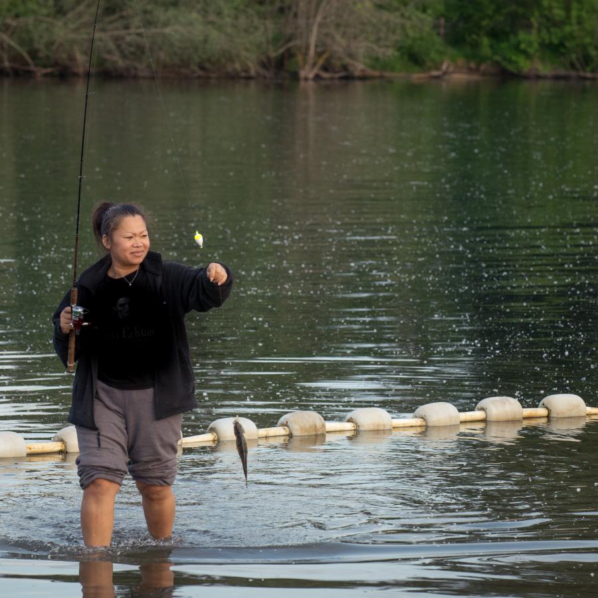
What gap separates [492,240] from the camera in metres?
33.6

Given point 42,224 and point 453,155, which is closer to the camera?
point 42,224

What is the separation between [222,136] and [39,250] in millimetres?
32562

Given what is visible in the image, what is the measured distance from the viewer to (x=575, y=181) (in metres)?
47.4

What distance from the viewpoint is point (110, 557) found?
11.6 meters

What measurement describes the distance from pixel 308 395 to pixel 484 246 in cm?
1438

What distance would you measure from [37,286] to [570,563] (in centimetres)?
1566

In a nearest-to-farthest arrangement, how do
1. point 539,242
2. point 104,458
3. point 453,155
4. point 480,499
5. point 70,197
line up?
point 104,458
point 480,499
point 539,242
point 70,197
point 453,155

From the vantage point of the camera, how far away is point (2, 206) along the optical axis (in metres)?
39.0

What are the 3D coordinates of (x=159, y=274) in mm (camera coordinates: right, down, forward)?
(-602, -105, 11219)

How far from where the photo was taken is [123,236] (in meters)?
11.0

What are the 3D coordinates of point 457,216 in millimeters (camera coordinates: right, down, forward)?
(2348, -1226, 38469)

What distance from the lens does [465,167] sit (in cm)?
5219

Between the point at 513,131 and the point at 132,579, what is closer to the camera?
the point at 132,579

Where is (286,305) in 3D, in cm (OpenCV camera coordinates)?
(-12, 6, 2480)

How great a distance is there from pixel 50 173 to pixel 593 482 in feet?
114

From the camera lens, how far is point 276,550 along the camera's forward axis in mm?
11984

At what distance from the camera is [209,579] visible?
11.3 metres

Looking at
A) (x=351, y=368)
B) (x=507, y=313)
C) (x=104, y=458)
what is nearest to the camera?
(x=104, y=458)

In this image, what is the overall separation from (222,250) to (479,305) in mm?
7168

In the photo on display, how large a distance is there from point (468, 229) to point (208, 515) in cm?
2305

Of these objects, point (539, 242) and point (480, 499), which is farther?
point (539, 242)

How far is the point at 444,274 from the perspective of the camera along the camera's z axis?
2856 centimetres
